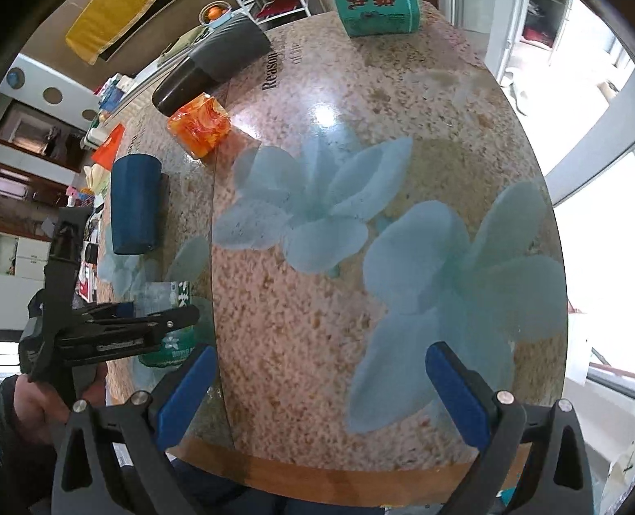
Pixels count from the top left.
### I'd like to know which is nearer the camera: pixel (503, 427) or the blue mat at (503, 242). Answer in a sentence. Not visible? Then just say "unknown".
unknown

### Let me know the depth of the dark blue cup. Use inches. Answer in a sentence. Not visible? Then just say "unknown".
The depth at the dark blue cup is 9.2 inches.

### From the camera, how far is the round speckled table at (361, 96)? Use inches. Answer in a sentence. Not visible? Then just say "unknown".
Along the camera's viewing axis, the round speckled table at (361, 96) is 8.4 inches out.

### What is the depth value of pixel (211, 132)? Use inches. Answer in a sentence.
Pixel (211, 132) lies at roughly 8.9 inches from the camera.

